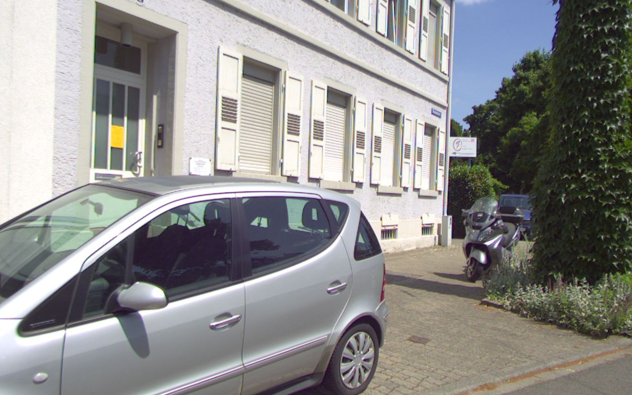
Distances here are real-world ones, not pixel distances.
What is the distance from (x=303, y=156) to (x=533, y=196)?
163 inches

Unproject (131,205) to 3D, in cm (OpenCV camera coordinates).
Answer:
(-101, 4, 262)

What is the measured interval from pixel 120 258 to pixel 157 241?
32 cm

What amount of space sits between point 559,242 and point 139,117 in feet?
20.6

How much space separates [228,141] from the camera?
25.5 ft

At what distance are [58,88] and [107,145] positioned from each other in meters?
1.27

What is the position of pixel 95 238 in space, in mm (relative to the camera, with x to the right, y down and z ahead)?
(-1112, 198, 2393)

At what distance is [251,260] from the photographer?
4.32 metres

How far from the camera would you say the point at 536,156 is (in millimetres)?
7435

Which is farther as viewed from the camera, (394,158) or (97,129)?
(394,158)

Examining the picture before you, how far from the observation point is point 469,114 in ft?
205

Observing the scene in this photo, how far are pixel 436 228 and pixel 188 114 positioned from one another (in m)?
10.0

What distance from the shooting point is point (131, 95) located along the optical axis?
7338 millimetres

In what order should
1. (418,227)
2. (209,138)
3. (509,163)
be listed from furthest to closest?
1. (509,163)
2. (418,227)
3. (209,138)

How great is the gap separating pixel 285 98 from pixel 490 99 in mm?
59350

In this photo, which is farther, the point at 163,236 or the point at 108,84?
the point at 108,84

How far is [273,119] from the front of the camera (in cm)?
900

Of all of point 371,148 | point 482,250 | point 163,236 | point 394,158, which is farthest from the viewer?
point 394,158

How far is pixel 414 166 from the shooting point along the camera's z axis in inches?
547

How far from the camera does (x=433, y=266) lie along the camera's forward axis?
10573 mm

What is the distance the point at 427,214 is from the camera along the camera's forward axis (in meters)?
14.7

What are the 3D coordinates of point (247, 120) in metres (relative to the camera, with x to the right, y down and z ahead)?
(-1.20, -1.28, 8.45)
